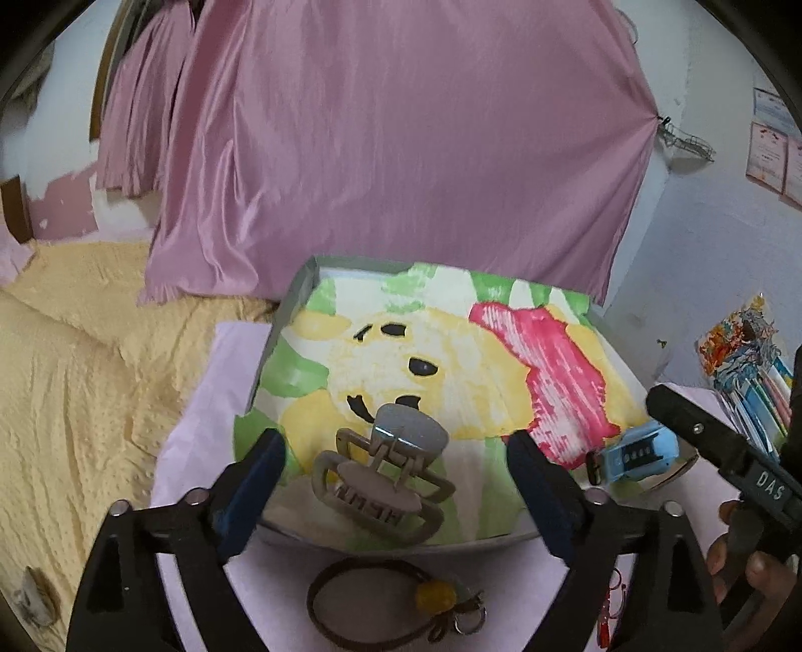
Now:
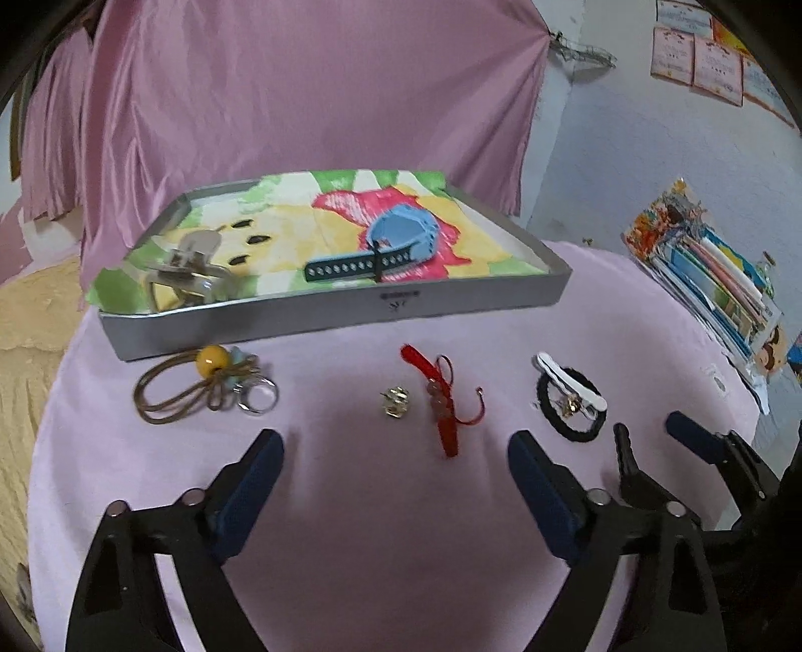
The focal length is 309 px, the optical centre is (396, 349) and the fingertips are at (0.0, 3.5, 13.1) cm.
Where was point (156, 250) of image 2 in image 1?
[289, 354]
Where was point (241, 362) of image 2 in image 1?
[469, 599]
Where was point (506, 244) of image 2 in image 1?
[636, 395]
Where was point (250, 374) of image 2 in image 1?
[476, 609]
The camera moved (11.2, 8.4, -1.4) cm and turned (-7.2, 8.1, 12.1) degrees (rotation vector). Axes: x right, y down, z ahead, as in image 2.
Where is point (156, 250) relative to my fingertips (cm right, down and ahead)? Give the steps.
In image 1: (289, 354)
Lens distortion: too large to triangulate
Depth by eye ≈ 19.9 cm
Right of the camera ≈ -21.1 cm
Down from the camera ≈ -8.7 cm
From the fingertips = (right, down, depth) − fingertips = (-21.1, -8.7, 19.9) − (0.0, 3.5, 13.1) = (-21.1, -12.2, 6.8) cm
Between the fingers? no
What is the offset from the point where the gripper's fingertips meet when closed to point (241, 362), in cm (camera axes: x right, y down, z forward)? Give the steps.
In image 1: (469, 599)
Lens distortion: too large to triangulate
Depth by eye ≈ 13.3 cm
Right of the camera ≈ -7.3 cm
Down from the camera ≈ 0.6 cm
From the fingertips = (right, down, depth) − fingertips = (-7.3, 0.6, 13.3) − (0.0, 3.5, 13.1) = (-7.3, -2.9, 0.2) cm
Between the fingers? no
